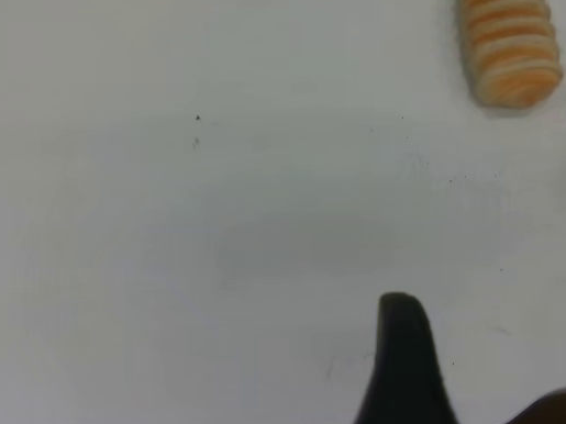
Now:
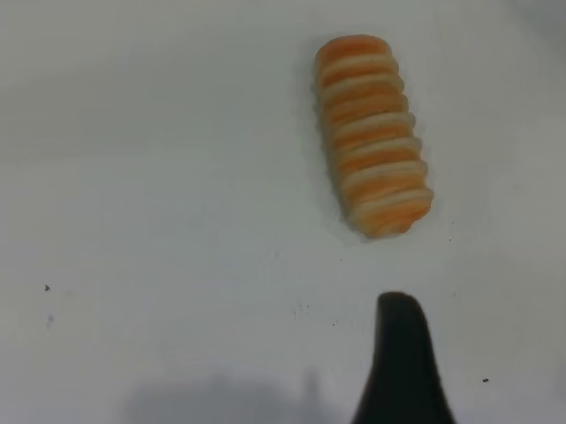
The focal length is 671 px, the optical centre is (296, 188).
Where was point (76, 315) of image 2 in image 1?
[217, 142]
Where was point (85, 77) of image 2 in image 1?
out of view
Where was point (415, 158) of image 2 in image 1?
[548, 36]
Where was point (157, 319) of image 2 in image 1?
[287, 154]
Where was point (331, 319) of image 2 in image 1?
[449, 176]
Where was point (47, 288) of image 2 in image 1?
[197, 117]
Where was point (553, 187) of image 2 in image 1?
out of view
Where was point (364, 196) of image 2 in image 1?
[494, 62]
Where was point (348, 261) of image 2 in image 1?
[471, 132]
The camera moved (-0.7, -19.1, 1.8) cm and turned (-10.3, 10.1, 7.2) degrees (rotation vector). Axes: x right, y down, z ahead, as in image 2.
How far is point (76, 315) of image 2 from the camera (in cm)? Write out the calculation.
In image 1: (217, 142)
Lens distortion: small
Corrected for the turn = (217, 142) rotated by (10.3, -10.1, -7.2) degrees = (76, 33)
Parallax in y = 33 - 315 = -282 px
Pixels from centre = 33 - 188 = -155 px
Depth = (focal length · move down - pixels from centre · move ahead) / parallax = (671 · (-19.1) - (-155) · 1.8) / (-282) = (-12816.1 - (-279)) / (-282) = -12537.1 / (-282) = 44.5 cm
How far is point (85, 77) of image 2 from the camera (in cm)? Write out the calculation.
In image 1: out of view, so can't triangulate
Depth by eye ≈ 49.6 cm
